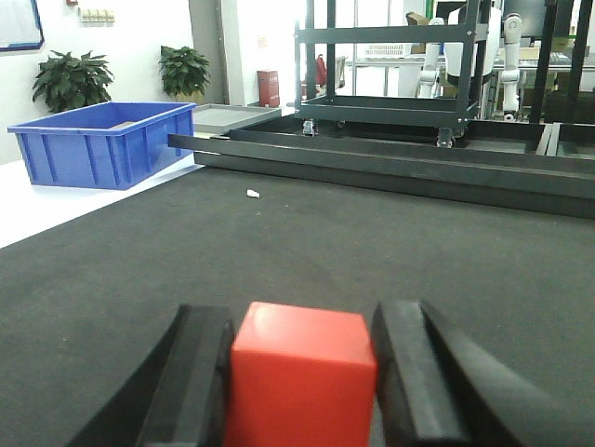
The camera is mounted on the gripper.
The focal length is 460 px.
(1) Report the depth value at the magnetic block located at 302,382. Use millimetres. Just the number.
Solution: 103
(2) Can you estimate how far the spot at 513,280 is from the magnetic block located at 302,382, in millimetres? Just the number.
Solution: 654
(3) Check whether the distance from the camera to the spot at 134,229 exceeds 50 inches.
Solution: no
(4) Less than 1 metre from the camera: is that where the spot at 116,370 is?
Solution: yes
